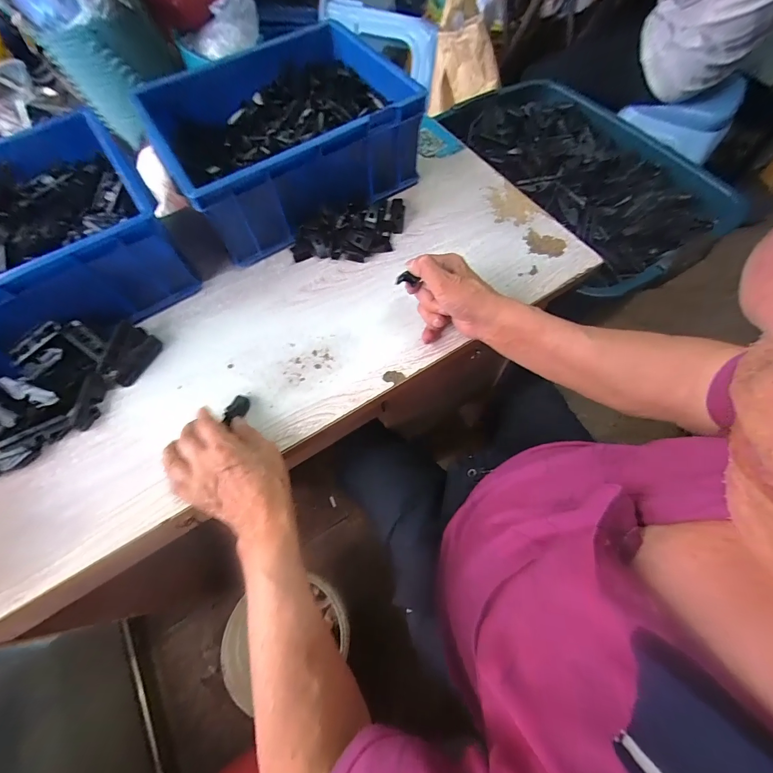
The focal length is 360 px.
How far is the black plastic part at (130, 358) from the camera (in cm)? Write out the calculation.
Opposite edges: (144, 329), (109, 384)
Physical size ≈ 8.3 cm
Apparent size = √((144 − 109)² + (384 − 329)²) = 65 px
Depth = focal length × physical size ÷ apparent size = 360 × 8.3 ÷ 65 = 46.0 cm
